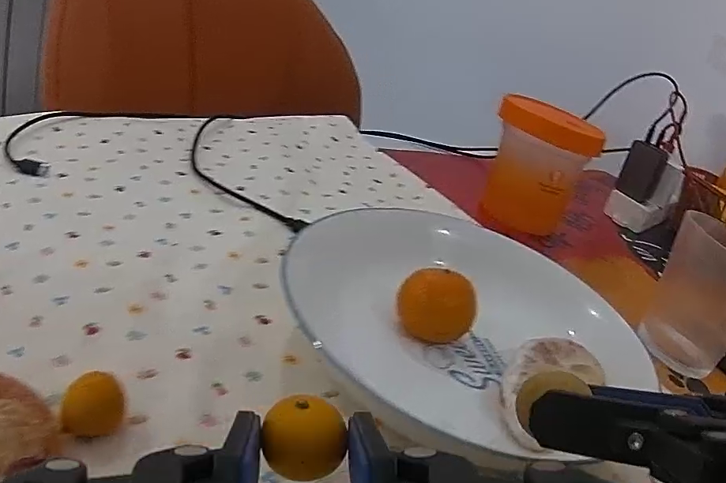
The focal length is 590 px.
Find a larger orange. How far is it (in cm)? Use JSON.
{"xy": [434, 299], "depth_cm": 29.8}
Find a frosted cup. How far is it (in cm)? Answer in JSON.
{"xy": [715, 282], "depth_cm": 32.3}
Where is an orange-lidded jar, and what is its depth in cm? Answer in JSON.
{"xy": [548, 146], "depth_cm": 46.0}
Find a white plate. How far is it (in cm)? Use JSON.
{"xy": [346, 267], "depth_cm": 32.4}
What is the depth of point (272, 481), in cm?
21.6
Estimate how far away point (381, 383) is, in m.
0.274
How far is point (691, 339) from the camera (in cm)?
34.9
